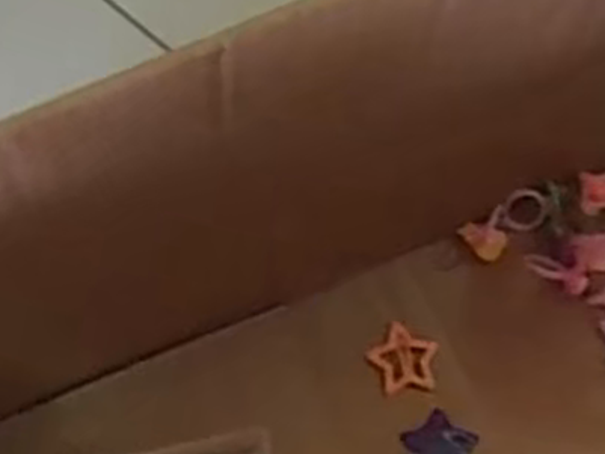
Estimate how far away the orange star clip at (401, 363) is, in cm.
45.5
